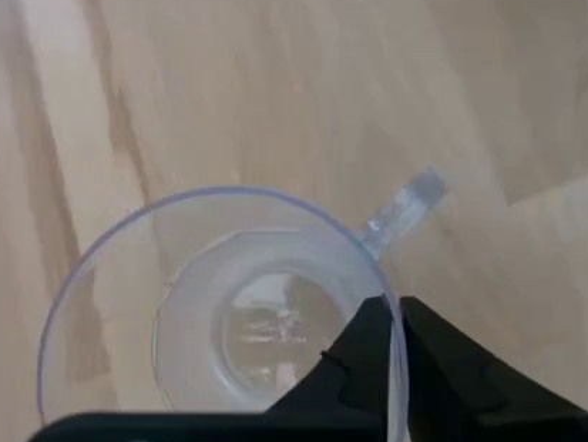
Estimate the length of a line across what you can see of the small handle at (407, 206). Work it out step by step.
Real span ≈ 3.7 cm
Edges: (367, 247), (439, 175)
Span in pixels = √((439 − 367)² + (247 − 175)²) = 102 px
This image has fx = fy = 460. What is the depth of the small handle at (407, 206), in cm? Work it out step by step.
Depth = focal length × real span / span in pixels = 460 × 3.7 / 102 = 16.7 cm
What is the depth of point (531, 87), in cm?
15.8
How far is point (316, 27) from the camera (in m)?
0.187
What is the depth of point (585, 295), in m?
0.149
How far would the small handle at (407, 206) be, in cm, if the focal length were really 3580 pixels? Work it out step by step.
Depth = focal length × real span / span in pixels = 3580 × 3.7 / 102 = 129.9 cm
